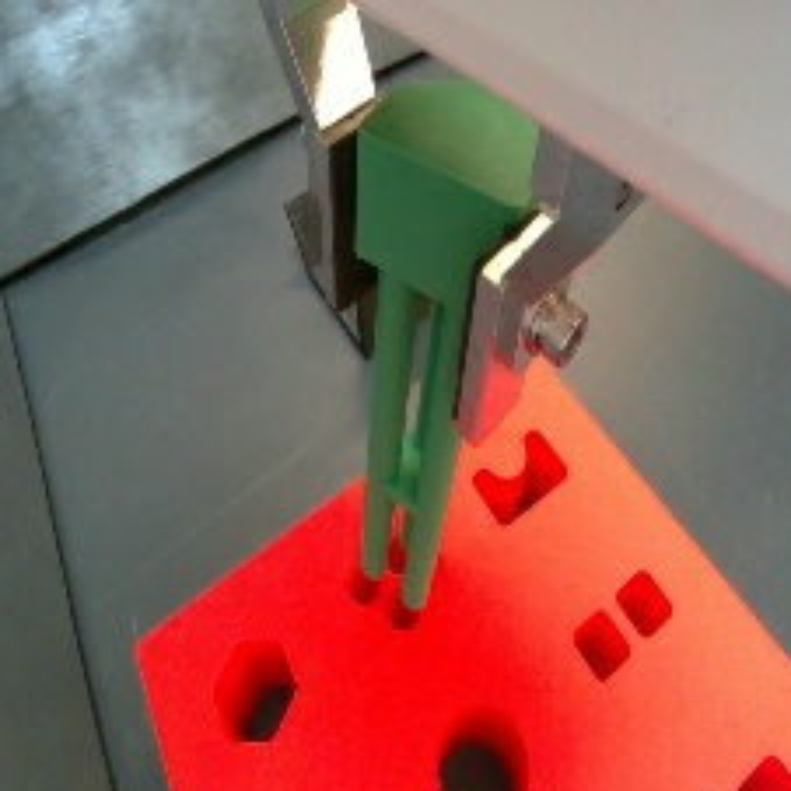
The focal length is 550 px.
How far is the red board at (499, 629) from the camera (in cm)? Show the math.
Physical size ≈ 25.6 cm
Edge pixels: (162, 629), (761, 629)
Size in the image = 761 − 162 = 599 px
Depth = focal length × physical size ÷ size in the image = 550 × 25.6 ÷ 599 = 23.5 cm
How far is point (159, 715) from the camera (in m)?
0.228
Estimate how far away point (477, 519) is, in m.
0.258
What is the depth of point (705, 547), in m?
0.296
